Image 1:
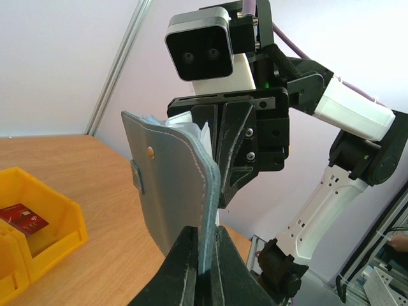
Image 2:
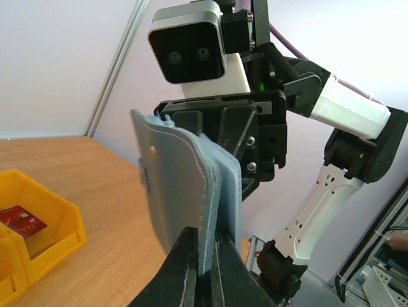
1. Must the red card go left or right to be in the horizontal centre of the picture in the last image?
right
